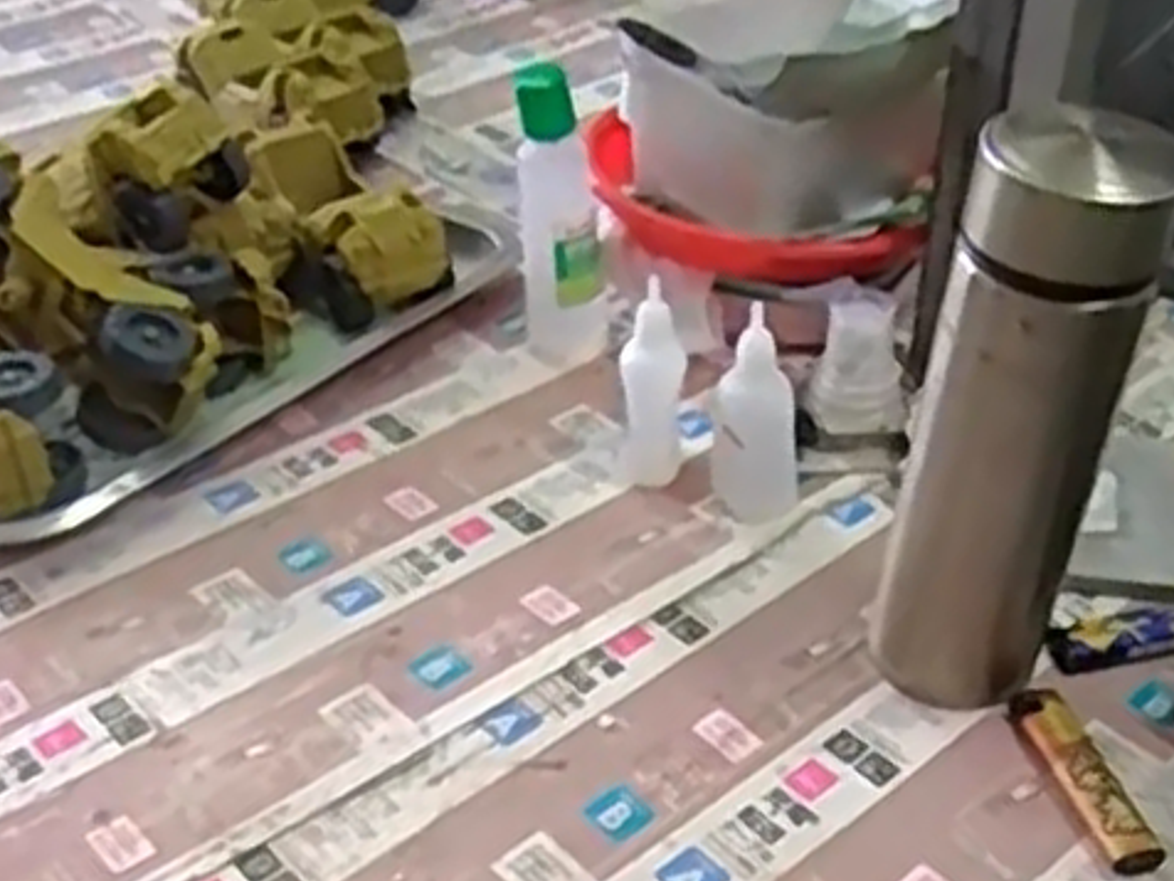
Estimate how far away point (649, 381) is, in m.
0.662
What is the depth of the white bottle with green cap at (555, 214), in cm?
74.7
